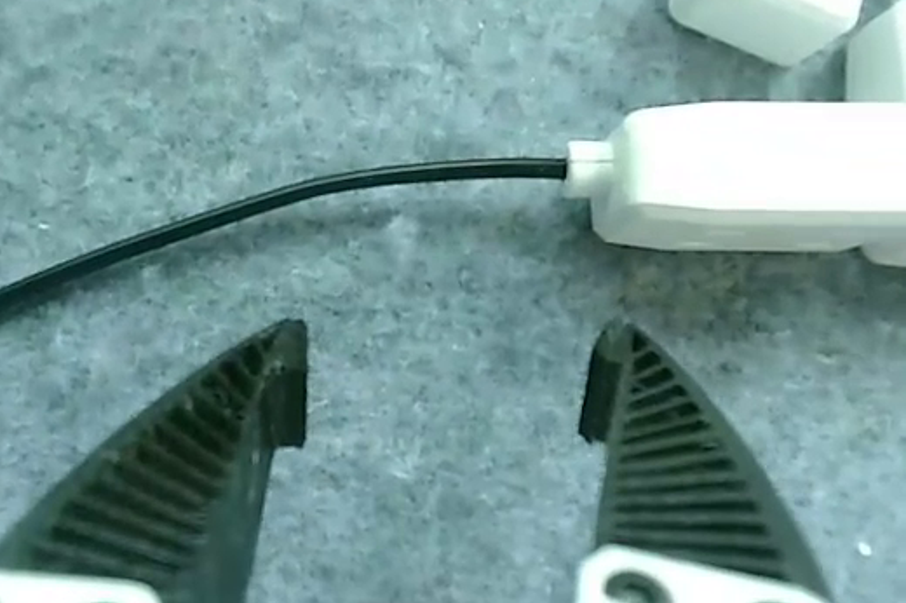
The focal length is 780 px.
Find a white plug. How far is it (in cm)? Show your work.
Location: (748, 176)
Edges: (735, 249), (737, 101)
Size in the image = sqrt((737 - 735)^2 + (249 - 101)^2) = 148 px
Physical size: about 2.6 cm
Distance from the camera = focal length * physical size / size in the image = 780 * 2.6 / 148 = 13.7 cm
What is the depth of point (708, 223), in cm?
12.9
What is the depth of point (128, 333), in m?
0.14
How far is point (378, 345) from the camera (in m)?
0.14
